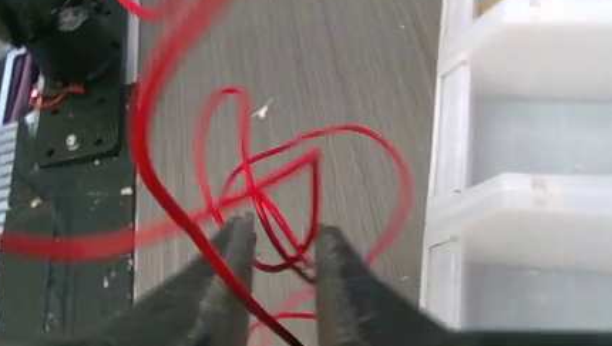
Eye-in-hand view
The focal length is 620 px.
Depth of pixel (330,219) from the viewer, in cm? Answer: around 40.4 centimetres
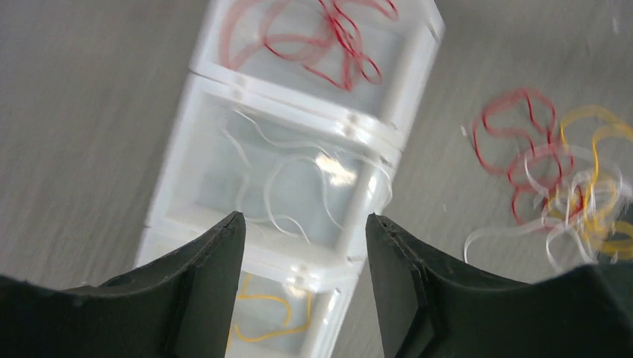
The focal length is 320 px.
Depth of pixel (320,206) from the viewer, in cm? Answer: around 32.5 centimetres
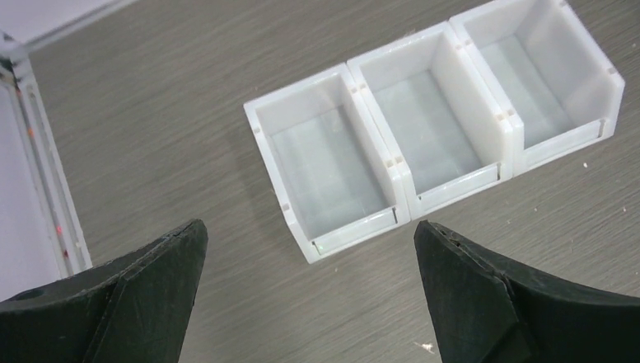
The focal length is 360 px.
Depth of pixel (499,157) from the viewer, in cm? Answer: around 37.4 centimetres
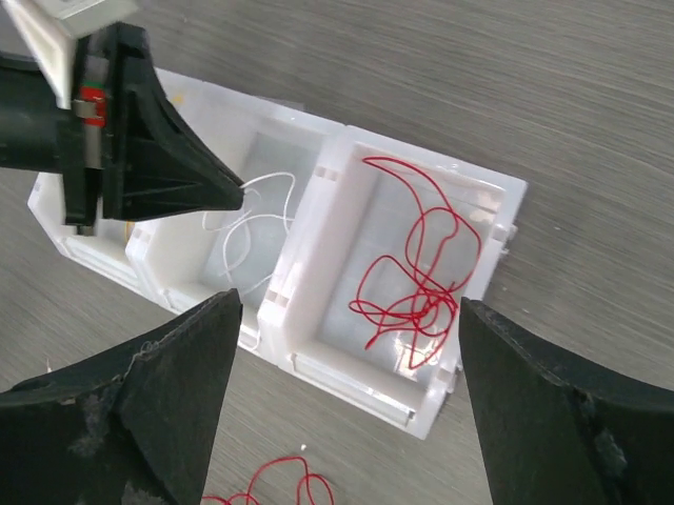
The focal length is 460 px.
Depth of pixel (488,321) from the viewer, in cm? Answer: around 11.8 centimetres
